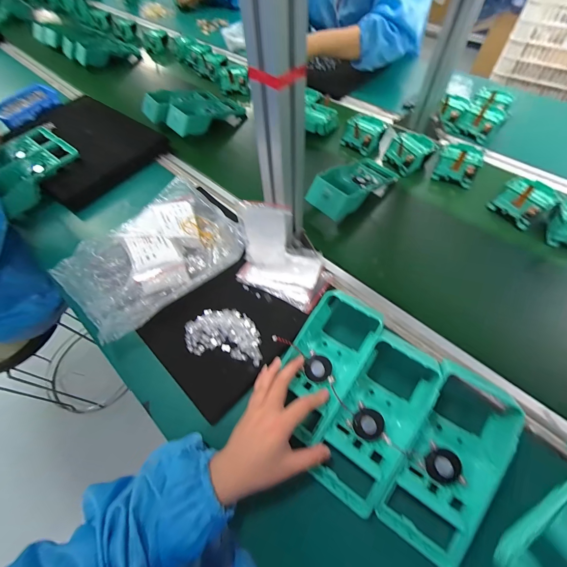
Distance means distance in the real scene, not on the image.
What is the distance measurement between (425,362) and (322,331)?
13.2 cm

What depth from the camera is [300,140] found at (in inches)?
12.93

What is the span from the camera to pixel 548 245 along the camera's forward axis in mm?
462

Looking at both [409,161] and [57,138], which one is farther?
[57,138]

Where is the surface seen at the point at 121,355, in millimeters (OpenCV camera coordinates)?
(-226, 101, 387)

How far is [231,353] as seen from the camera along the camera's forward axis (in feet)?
1.236

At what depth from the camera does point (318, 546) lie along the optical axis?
1.109 ft

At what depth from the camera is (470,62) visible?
1988 millimetres

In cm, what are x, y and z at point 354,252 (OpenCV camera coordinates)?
(12.5, -5.5, 49.5)

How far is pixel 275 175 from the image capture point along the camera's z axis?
0.346 m

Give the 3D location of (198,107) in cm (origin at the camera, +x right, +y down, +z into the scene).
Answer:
(-20.9, -43.1, 68.3)

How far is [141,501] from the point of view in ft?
0.919

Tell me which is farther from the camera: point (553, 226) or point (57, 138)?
point (57, 138)

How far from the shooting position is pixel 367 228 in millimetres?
522

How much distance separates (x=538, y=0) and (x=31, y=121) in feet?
5.494

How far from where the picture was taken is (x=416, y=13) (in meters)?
0.641

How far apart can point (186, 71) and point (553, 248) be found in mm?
1074

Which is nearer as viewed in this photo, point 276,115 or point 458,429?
point 276,115

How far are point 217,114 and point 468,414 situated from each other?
0.771m

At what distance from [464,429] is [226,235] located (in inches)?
16.72

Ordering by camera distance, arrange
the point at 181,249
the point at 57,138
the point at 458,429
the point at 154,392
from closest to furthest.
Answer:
1. the point at 458,429
2. the point at 154,392
3. the point at 181,249
4. the point at 57,138

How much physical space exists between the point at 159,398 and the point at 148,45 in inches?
44.85

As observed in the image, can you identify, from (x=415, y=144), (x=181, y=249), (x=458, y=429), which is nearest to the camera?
(x=458, y=429)
